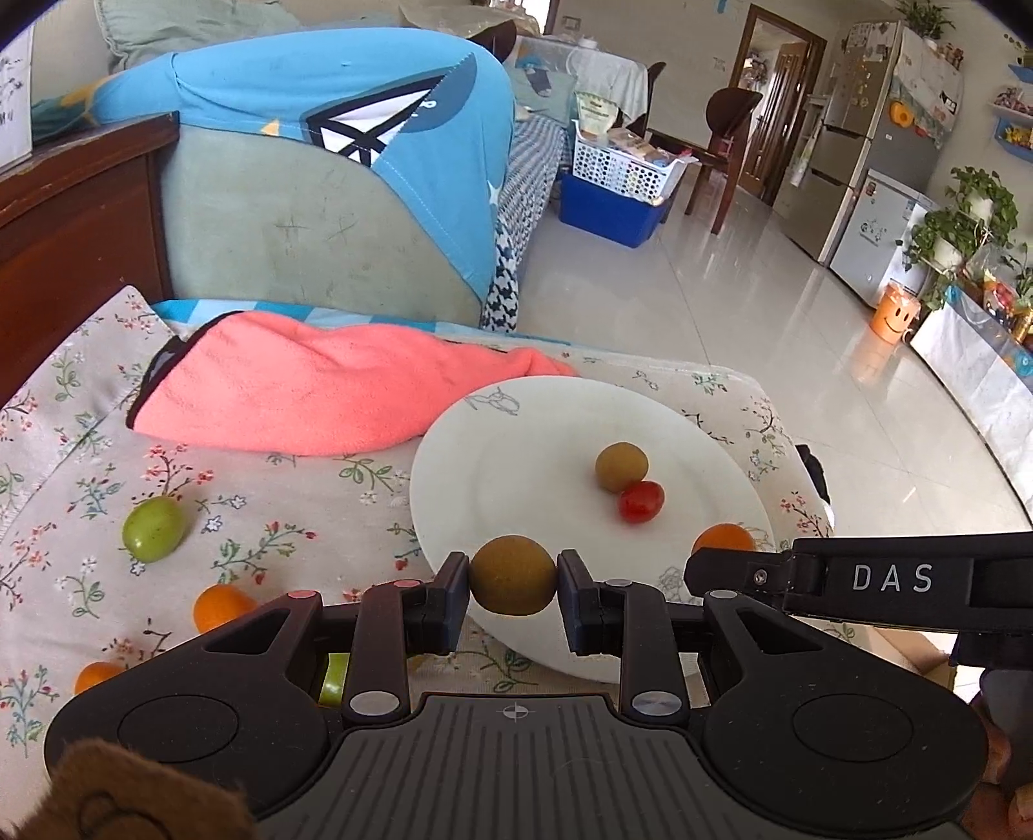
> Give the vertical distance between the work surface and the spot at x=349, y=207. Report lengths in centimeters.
9.0
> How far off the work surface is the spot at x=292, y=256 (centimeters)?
4.1
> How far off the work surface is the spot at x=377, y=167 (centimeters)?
12.7
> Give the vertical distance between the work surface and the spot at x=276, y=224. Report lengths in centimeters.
7.2
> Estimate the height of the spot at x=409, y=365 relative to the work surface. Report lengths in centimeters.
2.4
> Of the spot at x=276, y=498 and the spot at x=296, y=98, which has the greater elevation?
spot at x=296, y=98
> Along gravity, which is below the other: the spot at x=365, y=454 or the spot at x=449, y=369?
spot at x=365, y=454
